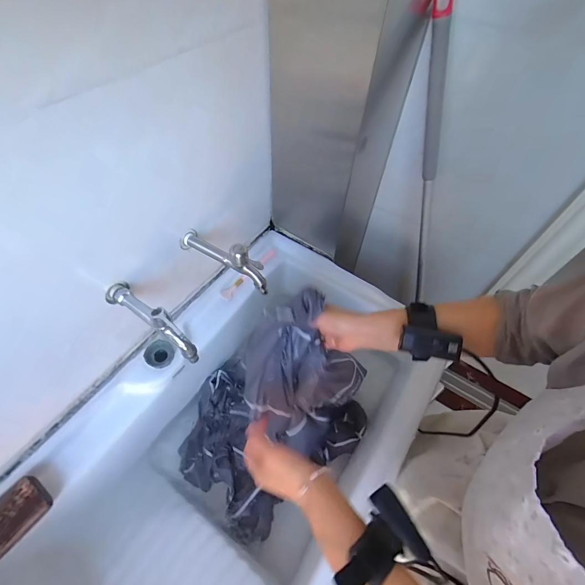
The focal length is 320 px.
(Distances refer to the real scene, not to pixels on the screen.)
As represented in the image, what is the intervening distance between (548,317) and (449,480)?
24.9cm

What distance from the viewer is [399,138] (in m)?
0.709

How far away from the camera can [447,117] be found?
2.197ft

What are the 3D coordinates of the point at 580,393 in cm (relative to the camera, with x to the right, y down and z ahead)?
(24.0, 8.4, 26.3)

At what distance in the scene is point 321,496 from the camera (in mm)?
344

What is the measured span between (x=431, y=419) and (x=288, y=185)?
2.406 feet

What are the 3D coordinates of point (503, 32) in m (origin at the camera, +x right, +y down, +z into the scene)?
(0.377, -0.464, 0.565)

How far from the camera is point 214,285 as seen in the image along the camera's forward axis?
28.11 inches

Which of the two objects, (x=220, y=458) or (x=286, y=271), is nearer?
(x=220, y=458)

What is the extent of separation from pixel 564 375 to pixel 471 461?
0.652 ft

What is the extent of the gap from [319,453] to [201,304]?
39.4cm

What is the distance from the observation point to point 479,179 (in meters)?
0.767

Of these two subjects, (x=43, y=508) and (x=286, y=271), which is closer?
(x=43, y=508)

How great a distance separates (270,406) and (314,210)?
70.8cm

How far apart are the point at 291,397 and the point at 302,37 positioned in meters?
1.143

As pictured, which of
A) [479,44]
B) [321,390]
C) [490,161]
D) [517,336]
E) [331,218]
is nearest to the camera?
[517,336]

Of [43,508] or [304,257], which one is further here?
[304,257]

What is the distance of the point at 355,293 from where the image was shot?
76.0 centimetres

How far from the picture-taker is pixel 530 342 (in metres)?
0.364

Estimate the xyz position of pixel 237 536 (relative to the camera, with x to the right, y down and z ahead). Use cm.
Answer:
(-9.7, 43.4, 56.2)

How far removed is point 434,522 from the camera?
414mm

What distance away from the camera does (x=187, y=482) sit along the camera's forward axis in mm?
632

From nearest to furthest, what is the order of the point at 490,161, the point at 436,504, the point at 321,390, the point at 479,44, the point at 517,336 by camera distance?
the point at 517,336 < the point at 436,504 < the point at 321,390 < the point at 479,44 < the point at 490,161
